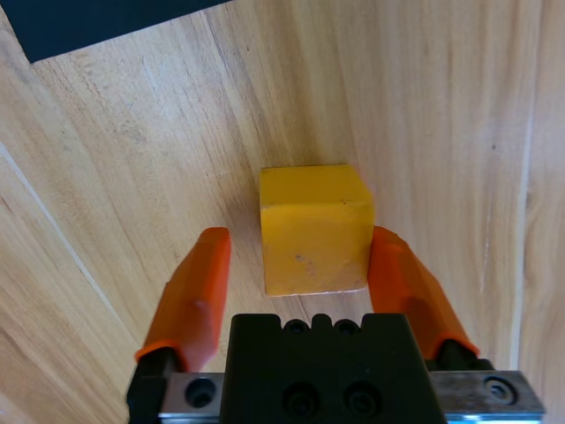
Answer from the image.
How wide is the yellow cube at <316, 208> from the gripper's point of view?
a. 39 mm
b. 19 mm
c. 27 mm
a
